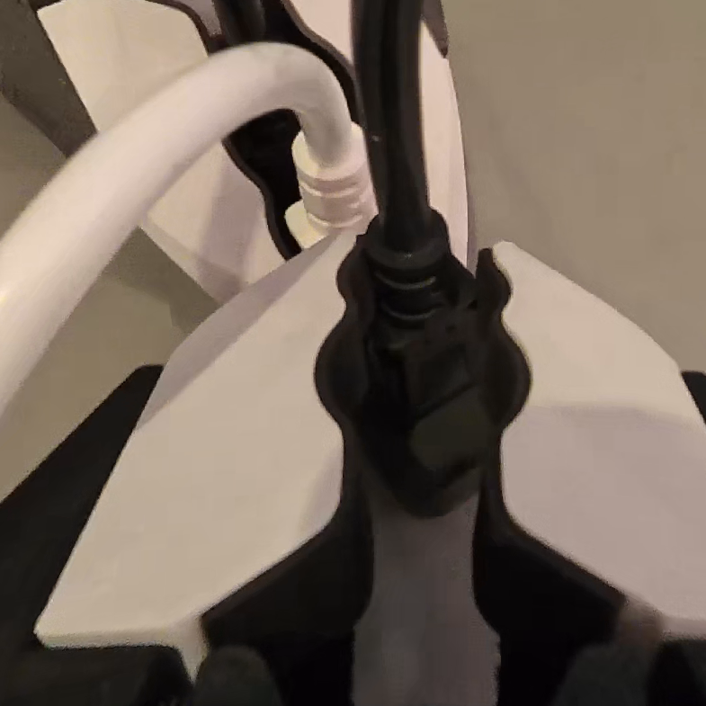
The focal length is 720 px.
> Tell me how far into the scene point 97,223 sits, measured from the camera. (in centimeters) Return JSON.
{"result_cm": 7.2}
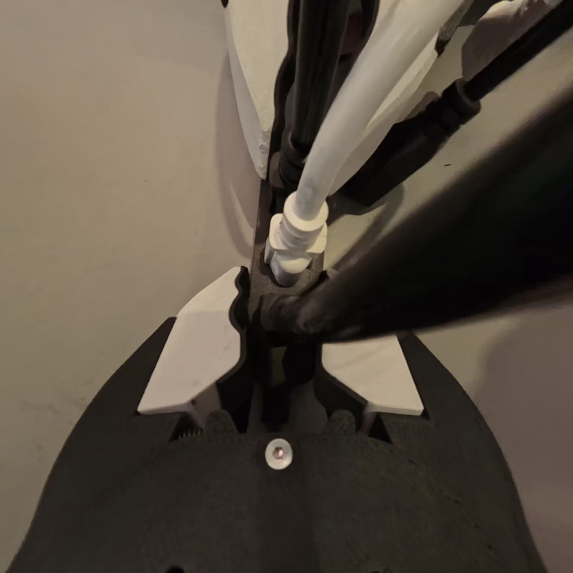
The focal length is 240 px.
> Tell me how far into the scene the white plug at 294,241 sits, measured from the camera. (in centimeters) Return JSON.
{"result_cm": 8.7}
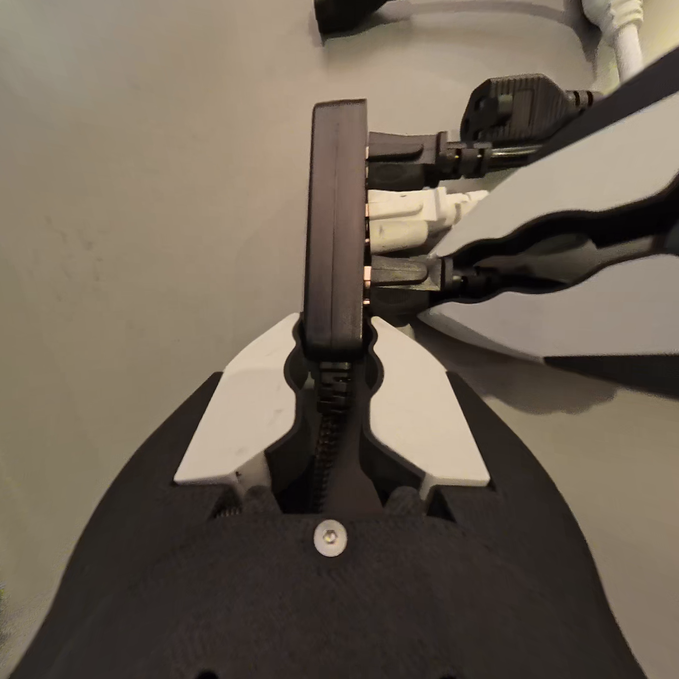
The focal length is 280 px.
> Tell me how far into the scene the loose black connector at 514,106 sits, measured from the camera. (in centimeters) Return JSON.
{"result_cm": 12.9}
